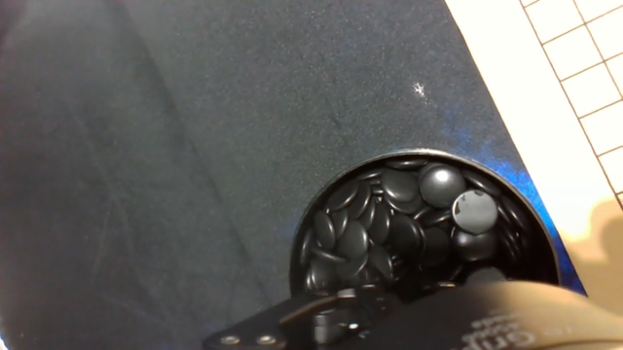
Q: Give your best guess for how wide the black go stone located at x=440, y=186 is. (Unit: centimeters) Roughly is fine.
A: roughly 2cm
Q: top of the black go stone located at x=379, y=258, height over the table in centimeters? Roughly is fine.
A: roughly 4cm
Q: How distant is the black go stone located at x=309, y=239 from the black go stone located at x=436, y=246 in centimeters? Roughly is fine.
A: roughly 7cm
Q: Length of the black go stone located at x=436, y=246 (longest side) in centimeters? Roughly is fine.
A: roughly 2cm
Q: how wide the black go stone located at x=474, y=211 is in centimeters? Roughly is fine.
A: roughly 2cm
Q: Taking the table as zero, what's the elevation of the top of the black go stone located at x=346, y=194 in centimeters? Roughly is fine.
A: roughly 4cm
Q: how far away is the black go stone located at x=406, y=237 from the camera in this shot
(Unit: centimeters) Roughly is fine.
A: roughly 22cm
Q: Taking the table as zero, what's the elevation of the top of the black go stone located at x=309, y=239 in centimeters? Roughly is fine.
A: roughly 4cm
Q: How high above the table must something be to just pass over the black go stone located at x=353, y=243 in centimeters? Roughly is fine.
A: roughly 4cm
